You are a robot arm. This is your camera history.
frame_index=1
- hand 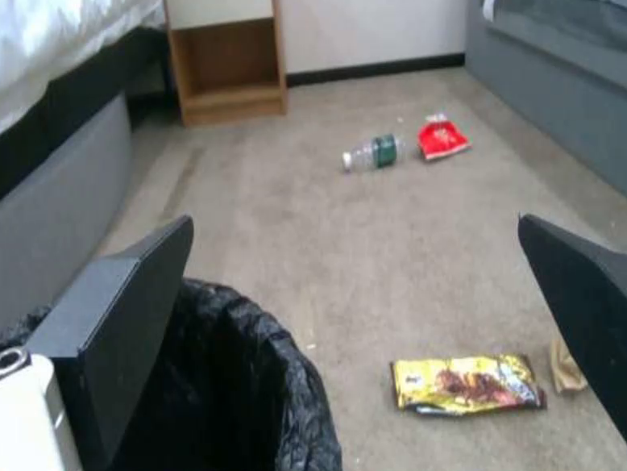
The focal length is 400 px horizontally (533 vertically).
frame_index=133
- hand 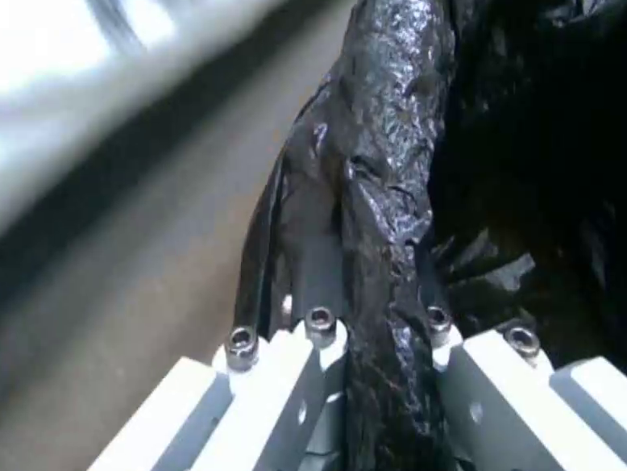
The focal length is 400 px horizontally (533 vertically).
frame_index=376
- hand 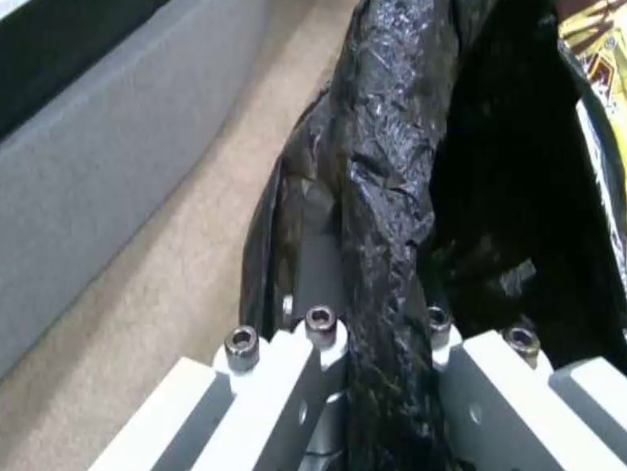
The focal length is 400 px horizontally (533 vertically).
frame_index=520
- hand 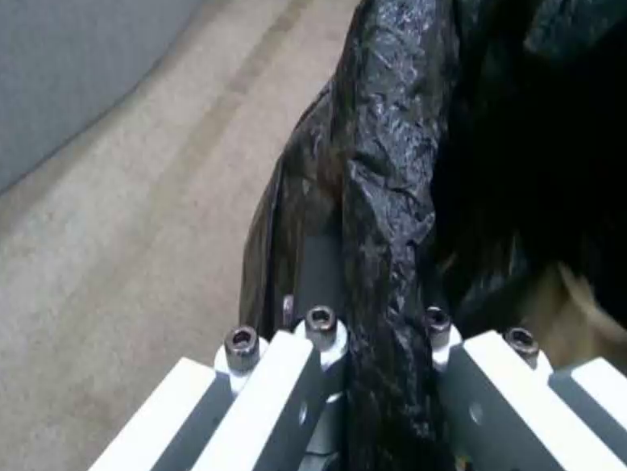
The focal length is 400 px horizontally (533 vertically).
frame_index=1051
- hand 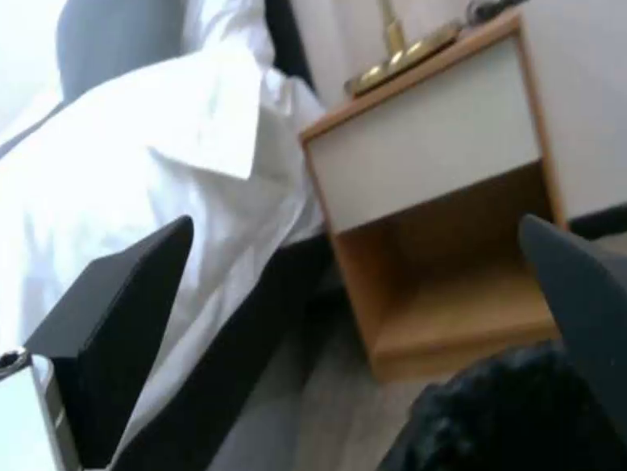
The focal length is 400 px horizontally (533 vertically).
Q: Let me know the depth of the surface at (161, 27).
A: ~769 millimetres
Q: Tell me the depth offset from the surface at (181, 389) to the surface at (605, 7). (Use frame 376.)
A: ~27 millimetres
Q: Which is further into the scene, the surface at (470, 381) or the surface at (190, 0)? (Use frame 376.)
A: The surface at (190, 0)
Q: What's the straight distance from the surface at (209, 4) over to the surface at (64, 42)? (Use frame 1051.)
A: ~297 millimetres
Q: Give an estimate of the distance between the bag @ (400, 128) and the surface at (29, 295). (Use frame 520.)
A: ~440 millimetres
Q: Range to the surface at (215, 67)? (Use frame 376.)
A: ~661 millimetres
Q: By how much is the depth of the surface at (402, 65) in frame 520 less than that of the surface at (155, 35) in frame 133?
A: 86 millimetres
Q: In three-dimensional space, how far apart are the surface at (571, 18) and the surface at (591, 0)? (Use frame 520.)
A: ~8 millimetres
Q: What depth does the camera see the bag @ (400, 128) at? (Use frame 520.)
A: ~110 millimetres
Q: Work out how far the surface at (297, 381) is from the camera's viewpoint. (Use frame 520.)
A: ~83 millimetres
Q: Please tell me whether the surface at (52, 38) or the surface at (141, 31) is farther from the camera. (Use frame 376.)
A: The surface at (141, 31)
